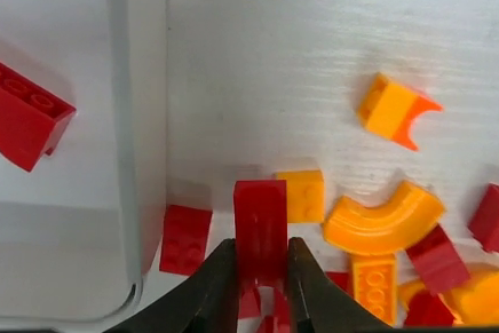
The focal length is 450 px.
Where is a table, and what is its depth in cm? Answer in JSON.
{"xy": [370, 15], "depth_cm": 13.7}
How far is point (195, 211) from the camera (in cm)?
16.2
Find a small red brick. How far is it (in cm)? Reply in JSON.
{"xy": [260, 219], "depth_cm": 13.2}
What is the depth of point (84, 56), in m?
0.136
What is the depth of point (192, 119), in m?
0.148
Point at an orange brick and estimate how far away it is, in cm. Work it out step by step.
Location: (300, 195)
Edges: (299, 171), (303, 222)
Apparent size = sqrt((303 - 299)^2 + (222 - 171)^2) = 51 px
Real size: about 1.8 cm
Depth = focal length * real size / apparent size = 450 * 1.8 / 51 = 15.9 cm
